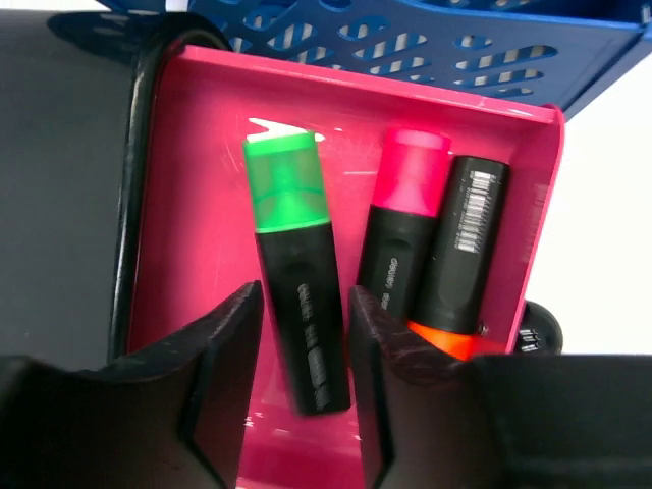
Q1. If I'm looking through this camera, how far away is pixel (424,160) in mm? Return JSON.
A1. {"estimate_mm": 158}

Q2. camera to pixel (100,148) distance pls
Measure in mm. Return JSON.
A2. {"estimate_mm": 136}

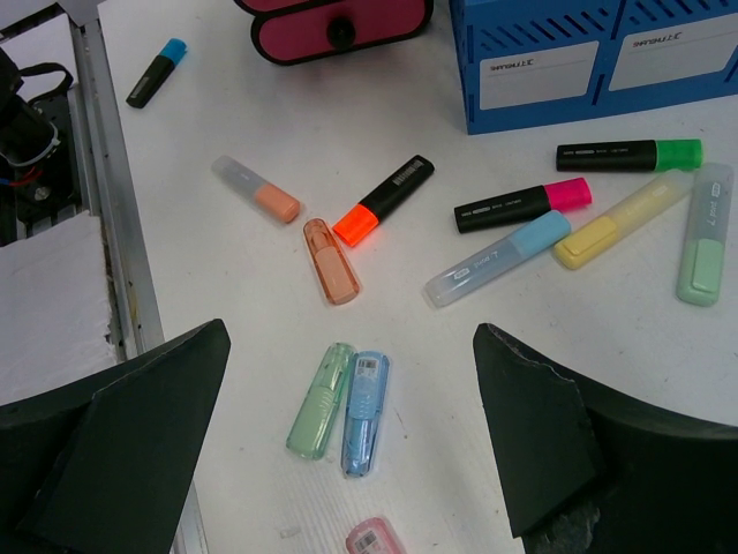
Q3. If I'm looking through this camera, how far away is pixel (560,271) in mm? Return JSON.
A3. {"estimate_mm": 341}

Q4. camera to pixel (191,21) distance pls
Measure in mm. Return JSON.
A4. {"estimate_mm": 603}

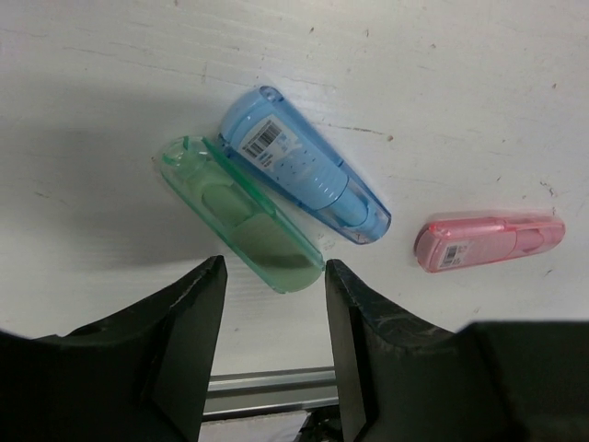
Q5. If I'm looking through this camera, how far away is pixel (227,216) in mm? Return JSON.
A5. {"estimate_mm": 134}

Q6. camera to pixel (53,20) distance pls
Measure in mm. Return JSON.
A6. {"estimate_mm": 97}

